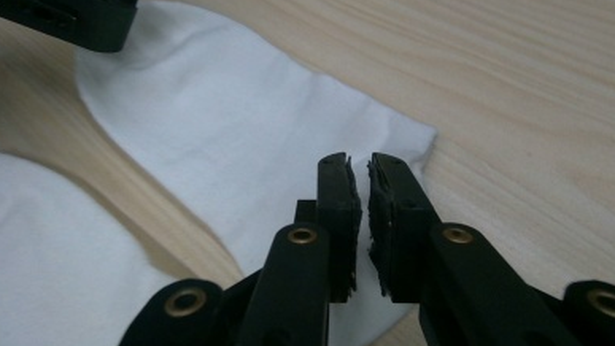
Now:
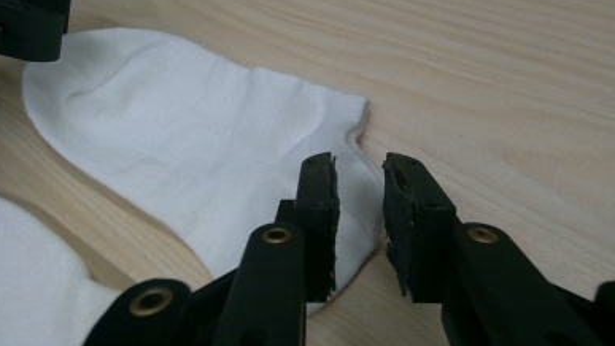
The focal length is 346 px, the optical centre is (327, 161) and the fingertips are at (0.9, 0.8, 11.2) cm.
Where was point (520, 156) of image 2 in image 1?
[589, 180]
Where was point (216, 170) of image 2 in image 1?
[267, 178]
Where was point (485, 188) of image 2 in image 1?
[553, 209]
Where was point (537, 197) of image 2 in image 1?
[606, 224]
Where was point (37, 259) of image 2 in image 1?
[92, 238]
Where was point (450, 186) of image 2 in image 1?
[518, 204]
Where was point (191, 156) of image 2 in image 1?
[244, 155]
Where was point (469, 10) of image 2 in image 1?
[538, 23]
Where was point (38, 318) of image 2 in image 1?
[97, 298]
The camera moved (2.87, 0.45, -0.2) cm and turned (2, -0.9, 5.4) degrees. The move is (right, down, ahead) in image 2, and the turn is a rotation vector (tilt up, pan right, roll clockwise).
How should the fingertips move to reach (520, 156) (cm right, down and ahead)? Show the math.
Same point in image 1: (589, 180)
Lens distortion: small
Corrected for the turn = (589, 180) rotated by (-2, 0.9, -5.4) degrees = (599, 167)
Parallax in x = 599 - 520 = 79 px
Pixels from centre = 599 - 327 = 272 px
Depth = (focal length * move right - pixels from centre * move ahead) / parallax = (346 * 2.87 - 272 * (-0.2)) / 79 = (993.02 - (-54.4)) / 79 = 1047.42 / 79 = 13.3 cm
Right of the camera = (x - centre x) * depth / focal length = (520 - 327) * 13.3 / 346 = 7.4 cm
Down from the camera = (y - centre y) * depth / focal length = (156 - 161) * 13.3 / 346 = -0.2 cm
From the fingertips = (right, down, depth) - fingertips = (7.4, -0.2, 13.3) - (0.9, 0.8, 11.2) = (6.5, -1.0, 2.1) cm
Between the fingers? no
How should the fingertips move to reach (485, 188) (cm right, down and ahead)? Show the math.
Same point in image 1: (553, 209)
Lens distortion: small
Corrected for the turn = (553, 209) rotated by (-2, 0.9, -5.4) degrees = (566, 200)
Parallax in x = 566 - 485 = 81 px
Pixels from centre = 566 - 327 = 239 px
Depth = (focal length * move right - pixels from centre * move ahead) / parallax = (346 * 2.87 - 239 * (-0.2)) / 81 = (993.02 - (-47.8)) / 81 = 1040.82 / 81 = 12.8 cm
Right of the camera = (x - centre x) * depth / focal length = (485 - 327) * 12.8 / 346 = 5.8 cm
Down from the camera = (y - centre y) * depth / focal length = (188 - 161) * 12.8 / 346 = 1.0 cm
From the fingertips = (right, down, depth) - fingertips = (5.8, 1.0, 12.8) - (0.9, 0.8, 11.2) = (4.9, 0.2, 1.6) cm
Between the fingers? maybe
